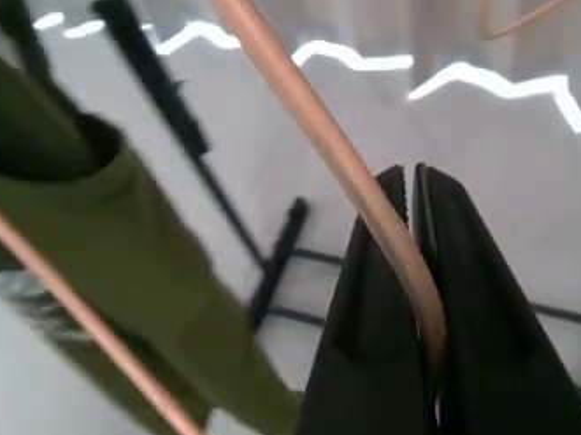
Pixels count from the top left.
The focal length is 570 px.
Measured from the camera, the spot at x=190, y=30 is 68.9 inches away.
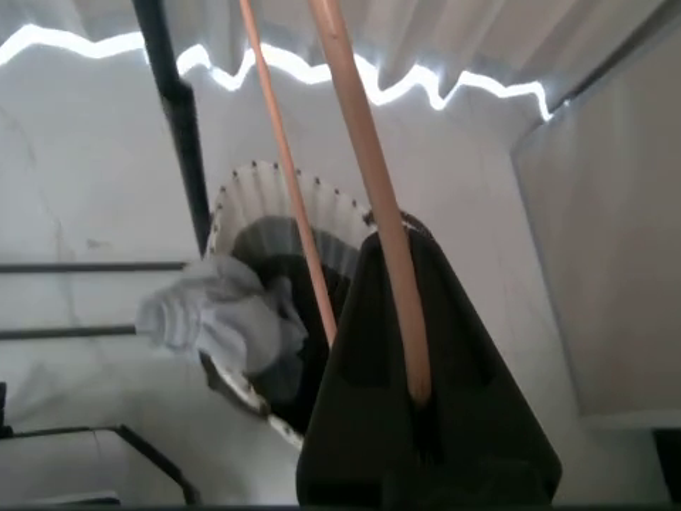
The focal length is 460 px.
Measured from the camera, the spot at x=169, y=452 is 38.2 inches away.
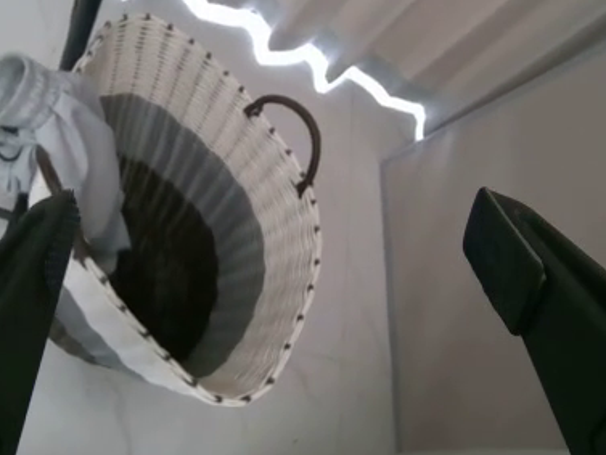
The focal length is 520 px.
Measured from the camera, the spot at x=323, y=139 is 57.6 inches away.
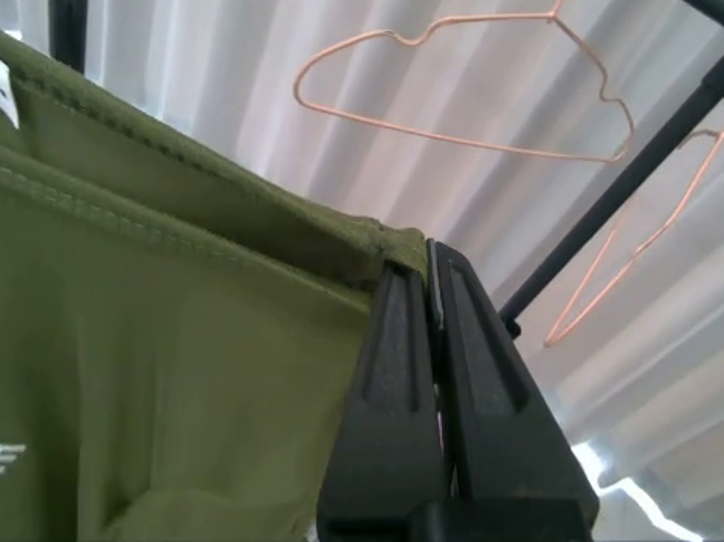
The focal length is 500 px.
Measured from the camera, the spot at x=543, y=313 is 51.6 inches away.
